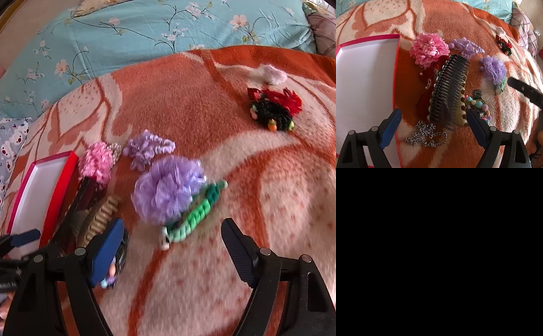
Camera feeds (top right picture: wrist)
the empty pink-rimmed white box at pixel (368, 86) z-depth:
14.4 cm
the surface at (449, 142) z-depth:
14.6 cm
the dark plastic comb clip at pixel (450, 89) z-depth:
15.2 cm
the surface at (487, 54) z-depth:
25.5 cm
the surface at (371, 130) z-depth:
5.8 cm
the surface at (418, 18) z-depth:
26.9 cm
